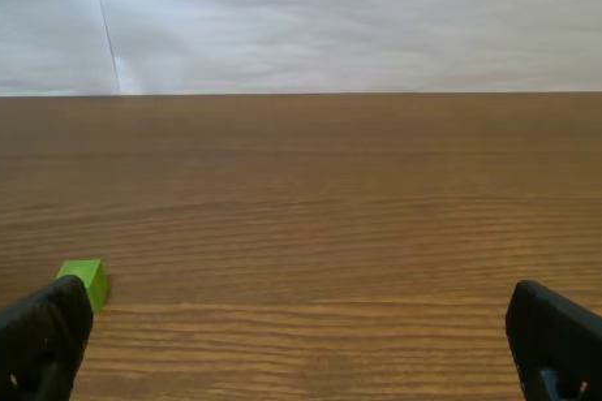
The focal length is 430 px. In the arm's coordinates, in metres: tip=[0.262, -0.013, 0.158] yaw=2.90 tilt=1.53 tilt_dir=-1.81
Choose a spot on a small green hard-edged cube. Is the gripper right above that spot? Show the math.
Small green hard-edged cube: at (94, 277)
Going straight down, the gripper lands: below the picture
Error right in the picture ≈ -0.145 m
Error up in the picture ≈ 0.146 m
Picture right, in the arm's axes = (cos(yaw), sin(yaw)) = (cos(2.90), sin(2.90)) = (-0.971, 0.239)
Picture up, in the arm's axes = (-sin(yaw), cos(yaw)) = (-0.239, -0.971)
Move = error right · picture right + error up · picture up = -0.145 · (-0.971, 0.239) + 0.146 · (-0.239, -0.971) = (0.106, -0.176) m
New position = tip + move = (0.262, -0.013) + (0.106, -0.176) = (0.368, -0.189) m
Distance to move = √(0.106² + (-0.176)²) = 0.205 m
Lined up (within 0.02 m)? 0.205 ≥ 0.02, so no
